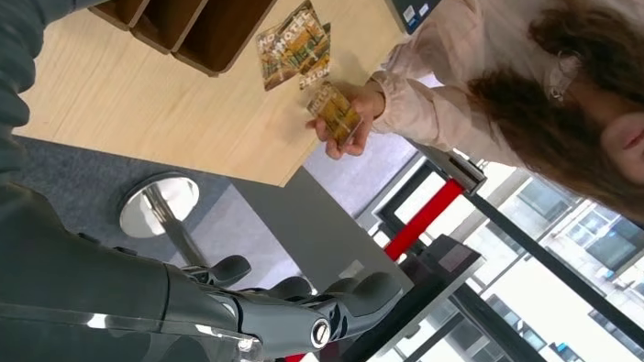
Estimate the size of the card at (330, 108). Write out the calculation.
Physical span ~ 8.3 cm
Edges: (316, 91), (351, 134)
Span in the image = sqrt((351 - 316)**2 + (134 - 91)**2) = 55 px
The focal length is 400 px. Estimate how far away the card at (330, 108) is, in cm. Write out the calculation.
Depth = focal length * physical span / span in the image = 400 * 8.3 / 55 = 60.4 cm
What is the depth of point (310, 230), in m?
1.125
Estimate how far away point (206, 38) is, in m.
0.275
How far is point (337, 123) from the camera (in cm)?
60.5
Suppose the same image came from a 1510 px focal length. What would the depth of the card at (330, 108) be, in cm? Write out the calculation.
Depth = focal length * physical span / span in the image = 1510 * 8.3 / 55 = 227.9 cm
